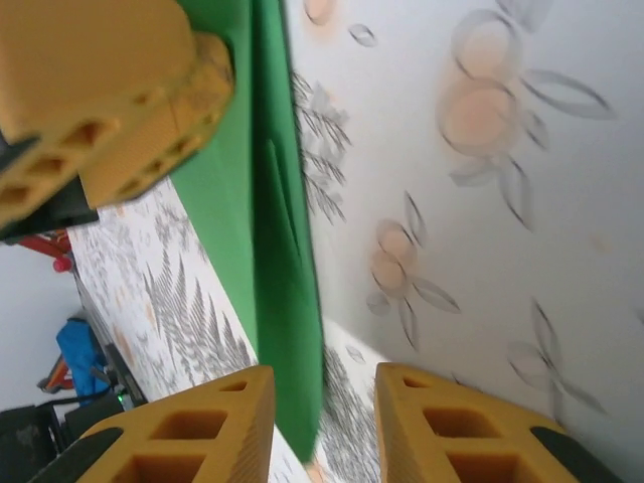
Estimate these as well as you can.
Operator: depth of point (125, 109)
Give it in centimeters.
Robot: 8.4 cm.
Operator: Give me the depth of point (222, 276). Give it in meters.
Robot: 0.153 m.
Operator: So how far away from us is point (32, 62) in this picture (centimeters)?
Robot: 6.8 cm.
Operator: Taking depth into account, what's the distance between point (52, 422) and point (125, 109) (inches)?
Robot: 16.8 in.
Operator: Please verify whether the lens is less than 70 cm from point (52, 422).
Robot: Yep.
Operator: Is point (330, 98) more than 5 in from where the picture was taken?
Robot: Nope.
